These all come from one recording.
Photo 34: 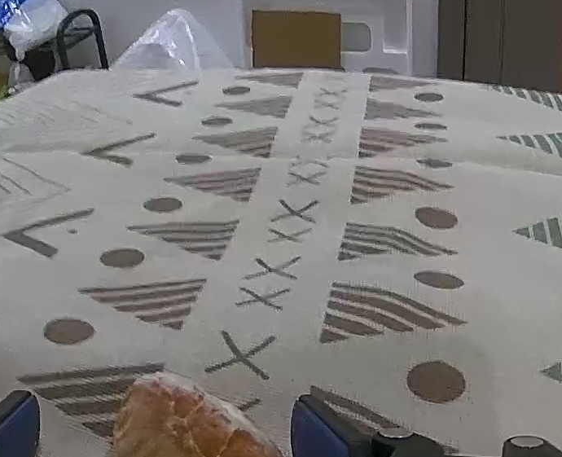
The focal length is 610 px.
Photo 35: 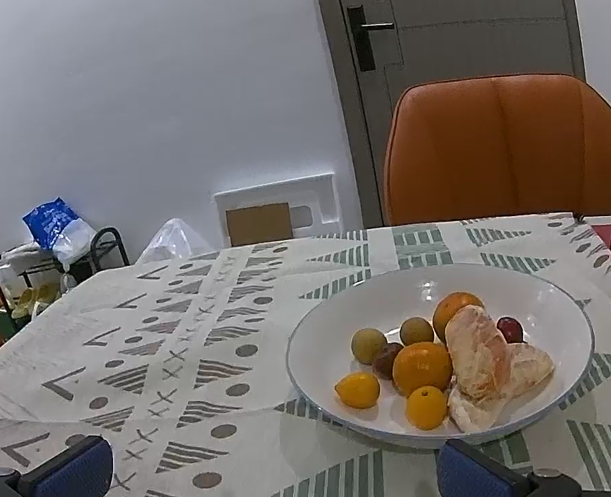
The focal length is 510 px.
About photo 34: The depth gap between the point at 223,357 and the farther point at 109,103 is 21.1 centimeters.
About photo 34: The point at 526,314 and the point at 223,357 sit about 10.9 centimeters from each other.
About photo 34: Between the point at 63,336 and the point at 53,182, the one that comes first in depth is the point at 63,336.
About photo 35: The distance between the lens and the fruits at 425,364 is 30.4 centimeters.
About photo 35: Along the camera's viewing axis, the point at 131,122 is 189.3 centimeters out.
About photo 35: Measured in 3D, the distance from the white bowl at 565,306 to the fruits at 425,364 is 11.7 centimeters.
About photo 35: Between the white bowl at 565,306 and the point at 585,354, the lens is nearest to the point at 585,354.
